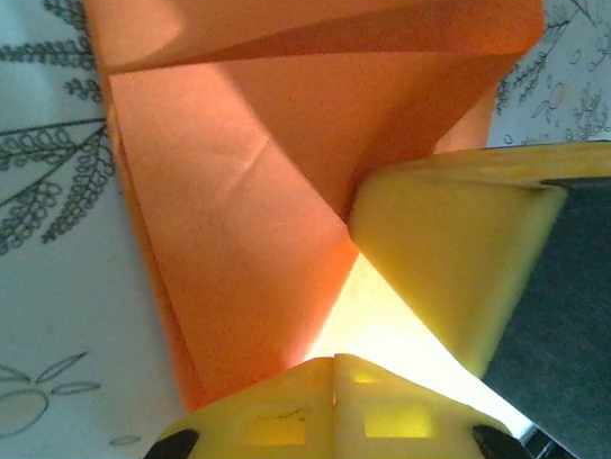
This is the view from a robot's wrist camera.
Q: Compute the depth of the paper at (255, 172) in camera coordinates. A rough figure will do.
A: around 8 cm
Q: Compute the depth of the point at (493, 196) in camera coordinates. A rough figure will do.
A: around 7 cm
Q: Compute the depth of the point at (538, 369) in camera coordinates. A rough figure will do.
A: around 7 cm
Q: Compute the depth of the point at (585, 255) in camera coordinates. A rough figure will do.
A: around 7 cm
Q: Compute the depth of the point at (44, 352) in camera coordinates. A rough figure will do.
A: around 7 cm
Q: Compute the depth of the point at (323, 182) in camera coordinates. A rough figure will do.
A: around 9 cm
